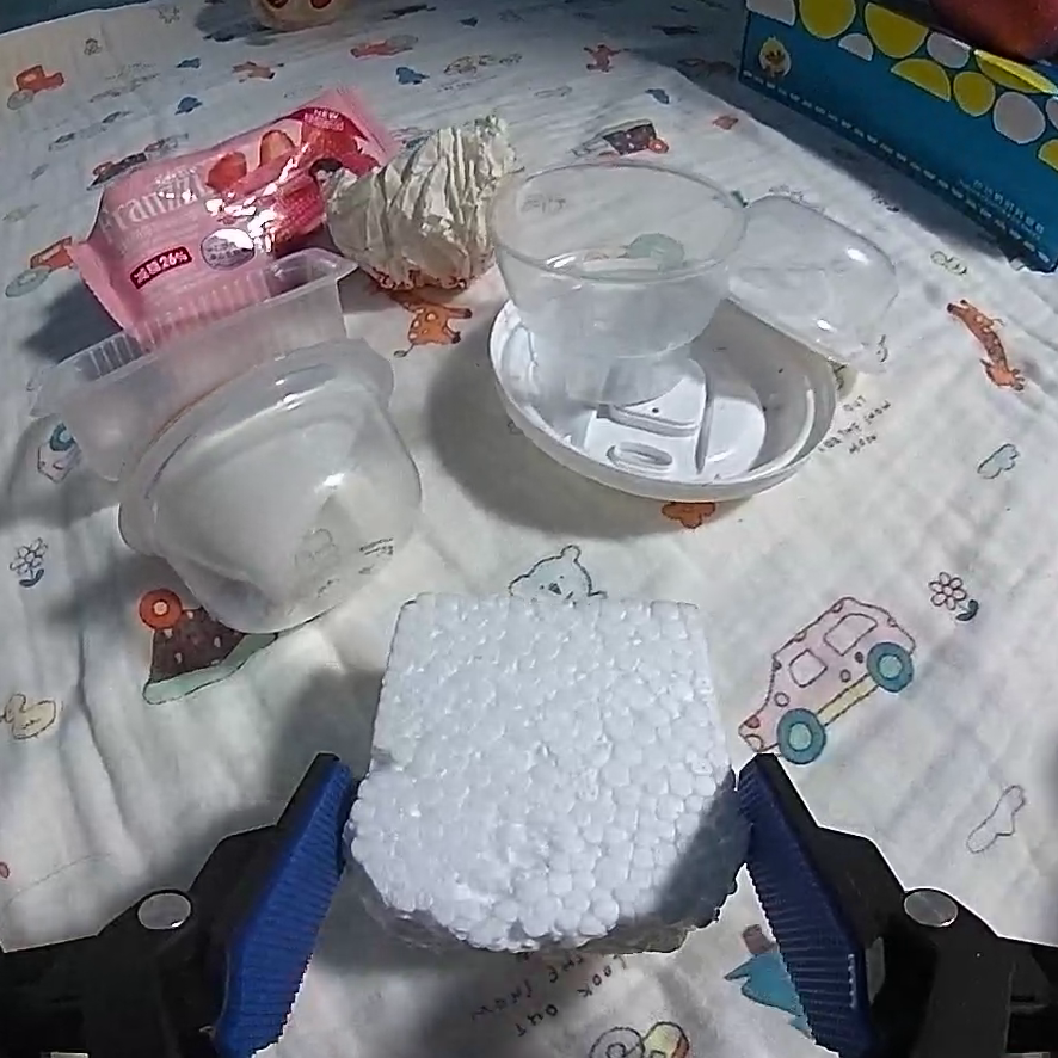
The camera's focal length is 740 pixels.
Grasp planning: width of the foam block?
(a) 5.8 cm (b) 22.3 cm (c) 11.4 cm (d) 3.0 cm
(a) 5.8 cm
